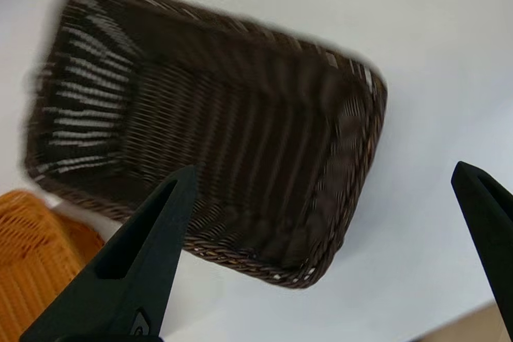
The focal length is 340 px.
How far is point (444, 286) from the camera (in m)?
0.40
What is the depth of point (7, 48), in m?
0.44
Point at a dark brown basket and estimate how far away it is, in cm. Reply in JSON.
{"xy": [210, 150], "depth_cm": 40.1}
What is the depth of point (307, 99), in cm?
37.3
